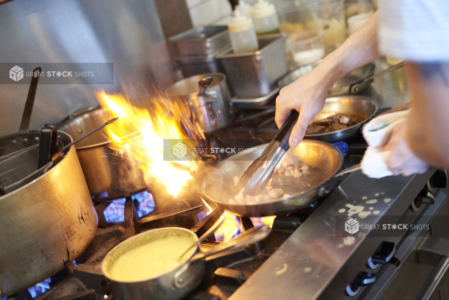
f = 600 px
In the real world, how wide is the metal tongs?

roughly 3.5 centimeters

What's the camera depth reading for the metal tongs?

roughly 115.9 centimeters

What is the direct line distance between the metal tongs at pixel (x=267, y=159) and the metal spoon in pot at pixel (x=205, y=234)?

roughly 20.7 centimeters

